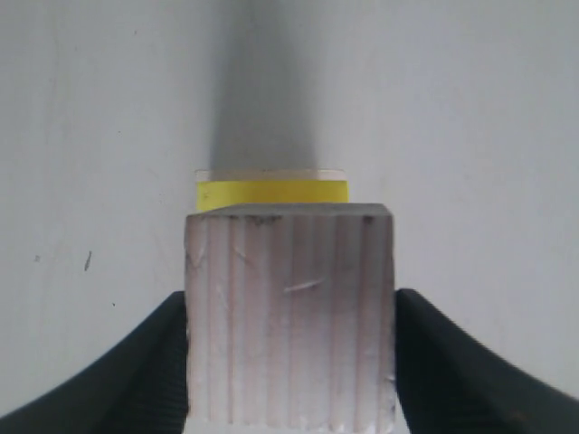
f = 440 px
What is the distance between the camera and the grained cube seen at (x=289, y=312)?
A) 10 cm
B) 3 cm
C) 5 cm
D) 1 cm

A

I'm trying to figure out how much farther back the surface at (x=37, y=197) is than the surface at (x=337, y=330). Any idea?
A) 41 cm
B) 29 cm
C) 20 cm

C

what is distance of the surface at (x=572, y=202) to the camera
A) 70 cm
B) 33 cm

B

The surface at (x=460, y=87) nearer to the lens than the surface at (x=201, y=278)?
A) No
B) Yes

A

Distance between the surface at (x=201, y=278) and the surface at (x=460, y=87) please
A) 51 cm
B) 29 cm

B

